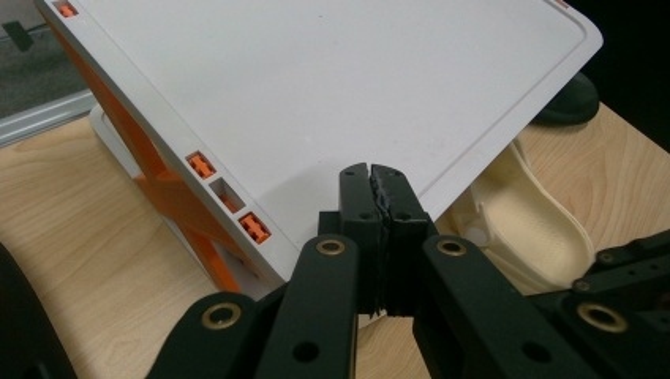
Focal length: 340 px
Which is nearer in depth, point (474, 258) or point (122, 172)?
Point (474, 258).
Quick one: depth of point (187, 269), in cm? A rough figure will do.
25cm.
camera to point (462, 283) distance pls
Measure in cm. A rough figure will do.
6cm.
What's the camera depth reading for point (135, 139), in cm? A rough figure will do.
16cm.
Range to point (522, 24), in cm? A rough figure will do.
19cm.
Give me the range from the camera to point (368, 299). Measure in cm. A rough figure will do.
8cm.
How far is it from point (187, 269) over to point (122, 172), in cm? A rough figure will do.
10cm.
